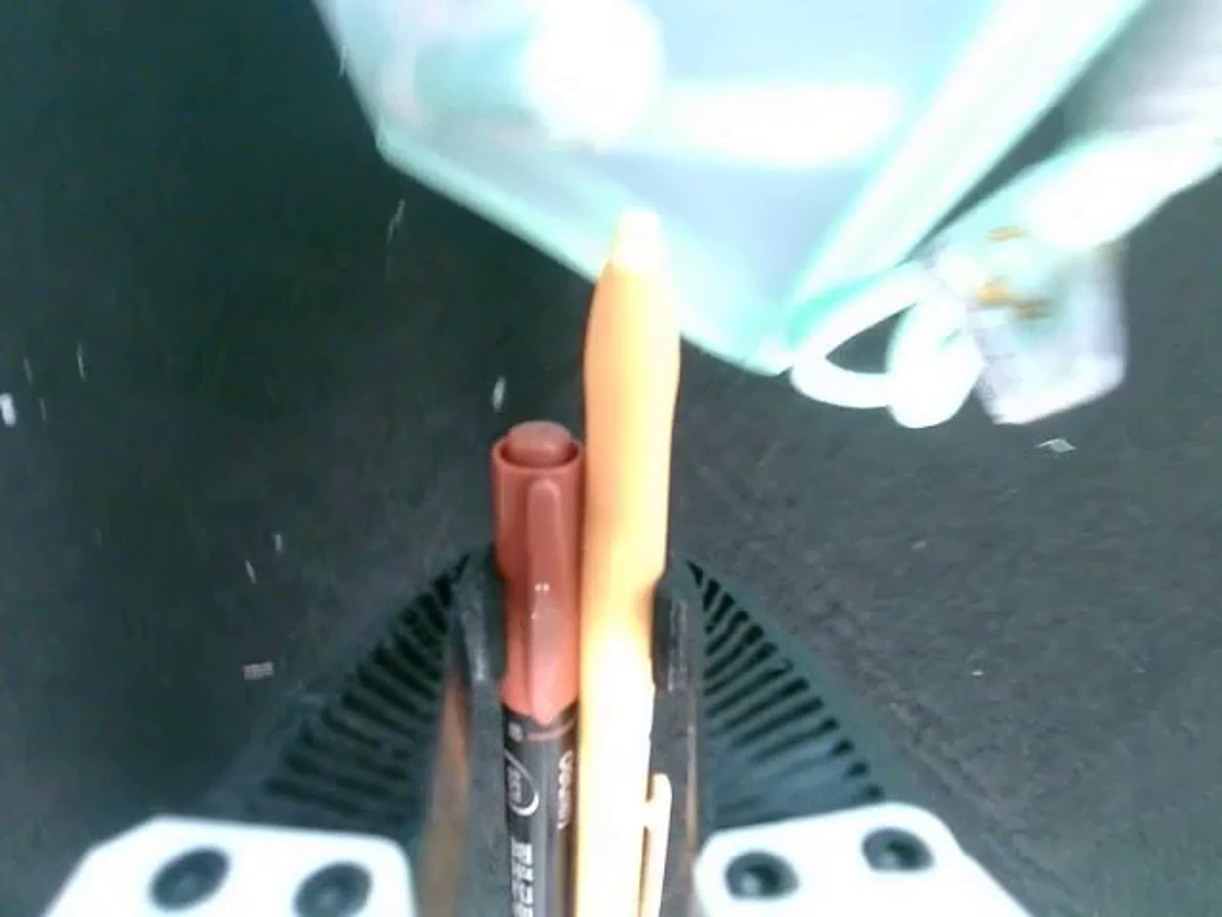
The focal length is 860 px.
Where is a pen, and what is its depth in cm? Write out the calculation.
Position in the image: (631, 373)
Edges: (583, 564), (663, 565)
Size in the image = √((663 − 583)² + (565 − 564)²) = 80 px
Actual size ≈ 1.2 cm
Distance from the camera = focal length × actual size ÷ size in the image = 860 × 1.2 ÷ 80 = 12.9 cm
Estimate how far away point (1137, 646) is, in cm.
29.0
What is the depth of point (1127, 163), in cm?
27.8
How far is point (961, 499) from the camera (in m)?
0.276
